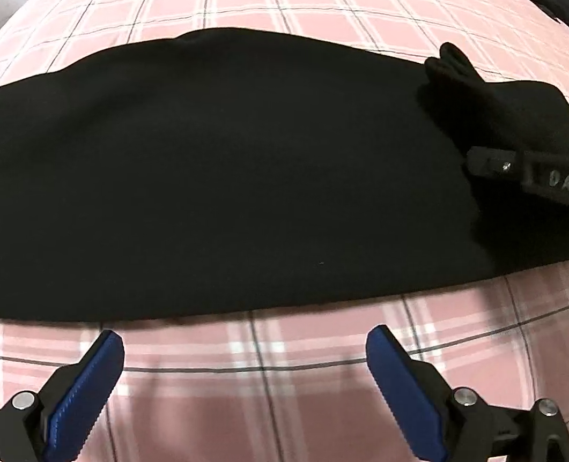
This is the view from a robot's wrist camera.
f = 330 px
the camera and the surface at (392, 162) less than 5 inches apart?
no
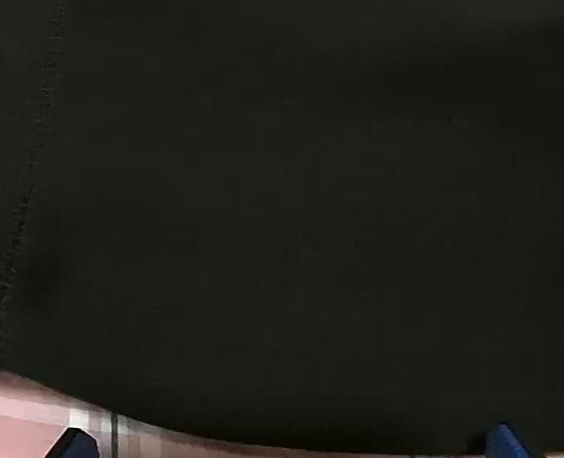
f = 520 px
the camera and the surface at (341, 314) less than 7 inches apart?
yes
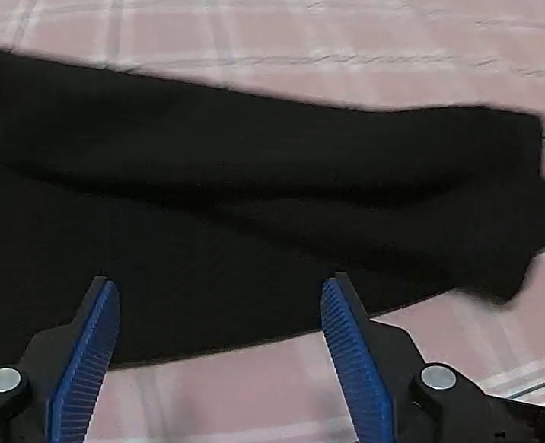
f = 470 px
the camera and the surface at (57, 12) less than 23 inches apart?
yes
